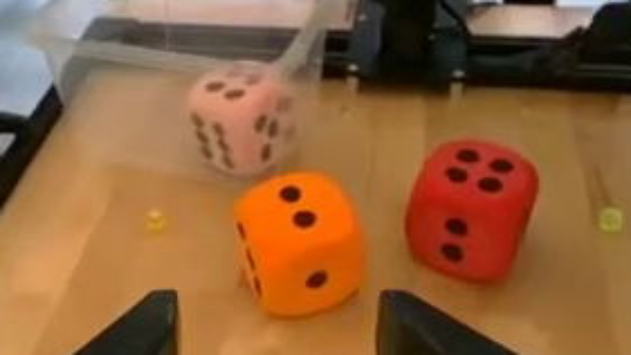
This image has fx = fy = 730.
From this vantage point, how far off is the surface at 445,68? Report lengths in centimetres.
=> 77.7 cm
the surface at 108,284 further than 130 cm from cam
=> no
Please report the distance between the lens and the surface at 589,239. Report lengths in centimetres.
=> 62.4 cm
For this photo, is the surface at 355,28 or the surface at 203,281 closer to the camera?
=> the surface at 203,281
Estimate how far from the lens the surface at 183,93 is. Report lengths in centimetres.
=> 61.1 cm
